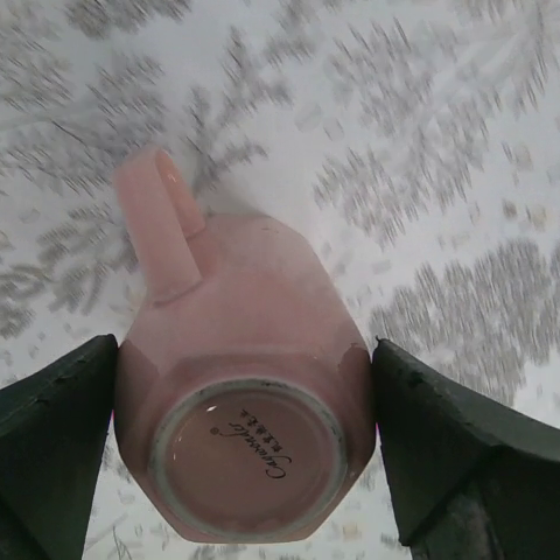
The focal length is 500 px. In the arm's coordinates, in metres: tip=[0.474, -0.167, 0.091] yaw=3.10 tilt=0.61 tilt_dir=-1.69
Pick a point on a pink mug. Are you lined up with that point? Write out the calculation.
Pink mug: at (245, 413)
Where the gripper would land if it went straight down: (242, 348)
Error right in the image: about 0.000 m
Error up in the image: about 0.000 m
Image right, in the arm's axes = (cos(yaw), sin(yaw)) = (cos(3.10), sin(3.10)) = (-0.999, 0.042)
Image up, in the arm's axes = (-sin(yaw), cos(yaw)) = (-0.042, -0.999)
Move = error right * image right + error up * image up = 0.000 * (-0.999, 0.042) + 0.000 * (-0.042, -0.999) = (0.000, 0.000) m
Target = tip + move = (0.474, -0.167) + (0.000, 0.000) = (0.474, -0.167) m
Length of the move = sqrt(0.000^2 + 0.000^2) = 0.000 m
Lined up (within 0.02 m)? 0.000 < 0.02, so yes
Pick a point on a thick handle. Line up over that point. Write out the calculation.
Thick handle: at (162, 216)
Where the gripper would land if it went straight down: (242, 348)
Error right in the image: about -0.022 m
Error up in the image: about 0.039 m
Image right, in the arm's axes = (cos(yaw), sin(yaw)) = (cos(3.10), sin(3.10)) = (-0.999, 0.042)
Image up, in the arm's axes = (-sin(yaw), cos(yaw)) = (-0.042, -0.999)
Move = error right * image right + error up * image up = -0.022 * (-0.999, 0.042) + 0.039 * (-0.042, -0.999) = (0.020, -0.040) m
Target = tip + move = (0.474, -0.167) + (0.020, -0.040) = (0.494, -0.207) m
Length of the move = sqrt(0.020^2 + (-0.040)^2) = 0.045 m
Lined up before the move (within 0.02 m)? 0.045 >= 0.02, so no
